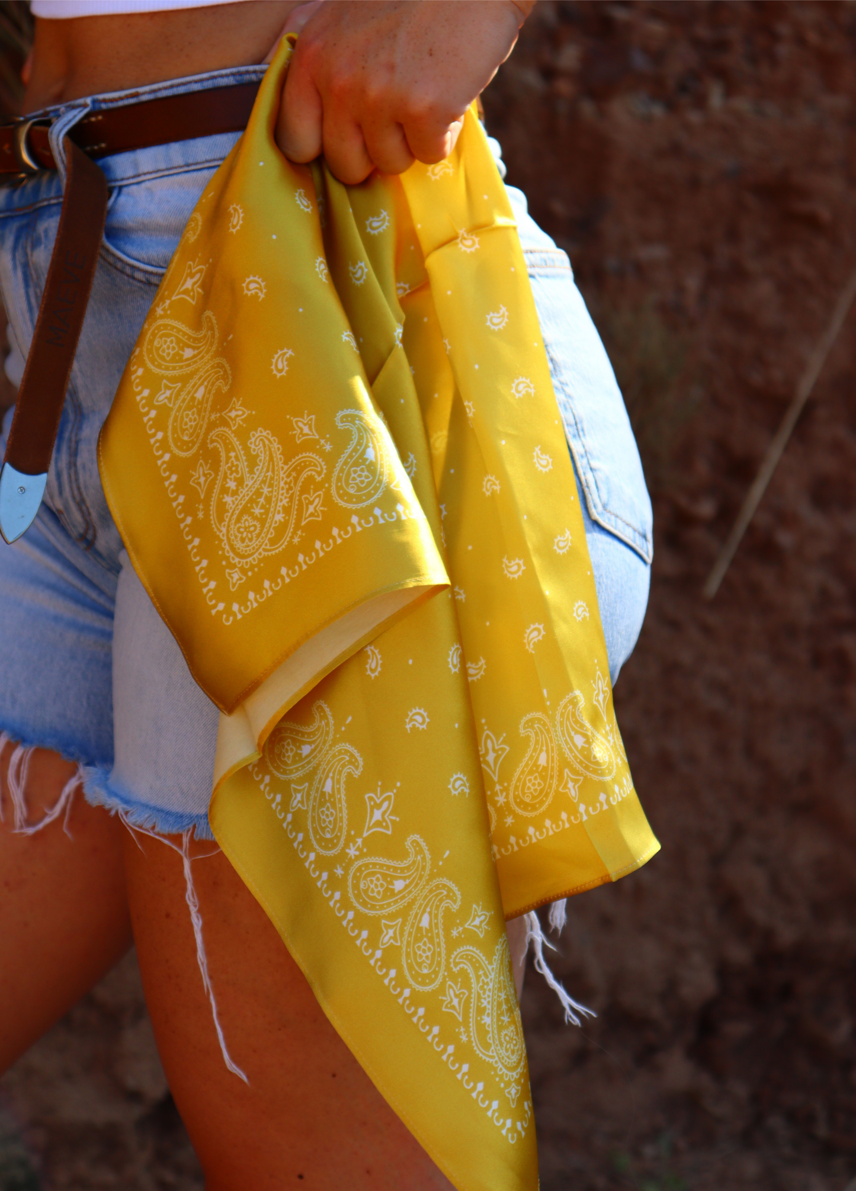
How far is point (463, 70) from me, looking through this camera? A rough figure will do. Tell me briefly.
It's 61 centimetres away.
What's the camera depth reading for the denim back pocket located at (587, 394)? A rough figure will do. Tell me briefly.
Close to 67 centimetres.
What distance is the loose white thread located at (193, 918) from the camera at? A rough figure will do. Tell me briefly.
Around 65 centimetres.
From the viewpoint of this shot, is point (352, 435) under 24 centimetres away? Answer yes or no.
No.
